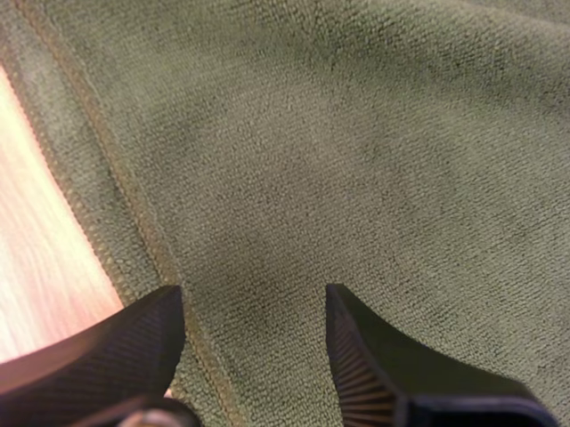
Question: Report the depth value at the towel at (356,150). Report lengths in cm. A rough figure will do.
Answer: It's roughly 16 cm from the lens.

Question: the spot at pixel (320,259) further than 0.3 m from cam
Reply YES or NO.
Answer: NO

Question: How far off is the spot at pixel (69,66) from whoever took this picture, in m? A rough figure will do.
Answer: Roughly 0.13 m from the viewpoint.

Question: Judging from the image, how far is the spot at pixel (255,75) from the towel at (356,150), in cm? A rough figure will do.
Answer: It comes to 6 cm.

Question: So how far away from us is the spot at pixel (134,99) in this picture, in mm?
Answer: That's 136 mm.

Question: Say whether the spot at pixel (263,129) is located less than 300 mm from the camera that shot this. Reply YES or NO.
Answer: YES

